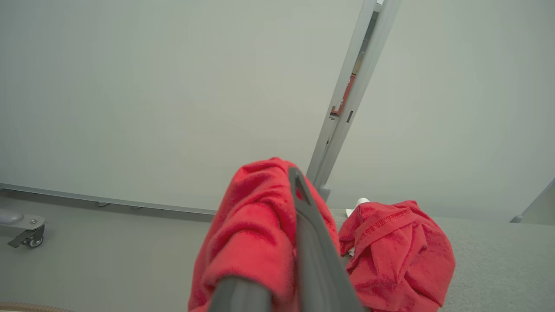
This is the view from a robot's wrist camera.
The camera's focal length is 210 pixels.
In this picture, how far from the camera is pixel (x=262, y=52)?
50.6 centimetres
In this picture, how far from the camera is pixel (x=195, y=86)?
52.6 centimetres
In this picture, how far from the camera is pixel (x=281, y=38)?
49.5 centimetres
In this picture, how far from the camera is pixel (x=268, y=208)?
7.5 centimetres
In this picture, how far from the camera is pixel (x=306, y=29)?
49.2 centimetres
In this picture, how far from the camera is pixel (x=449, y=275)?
25.0 centimetres
